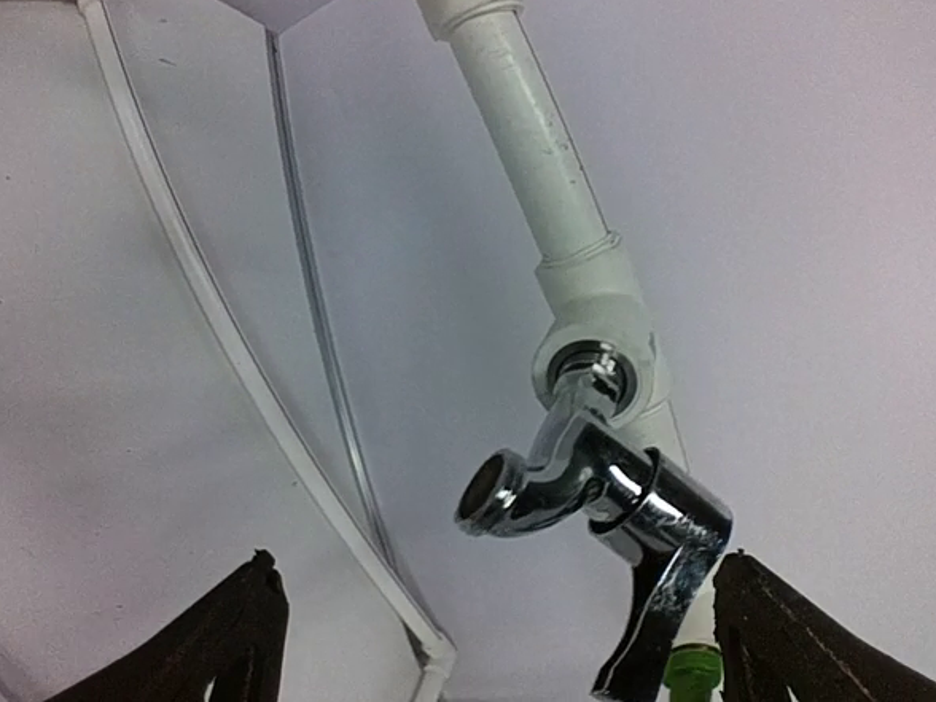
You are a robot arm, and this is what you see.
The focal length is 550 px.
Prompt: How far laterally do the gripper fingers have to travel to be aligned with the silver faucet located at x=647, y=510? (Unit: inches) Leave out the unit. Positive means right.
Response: +1.4

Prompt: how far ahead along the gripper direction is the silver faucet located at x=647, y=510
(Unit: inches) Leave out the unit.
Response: 1.2

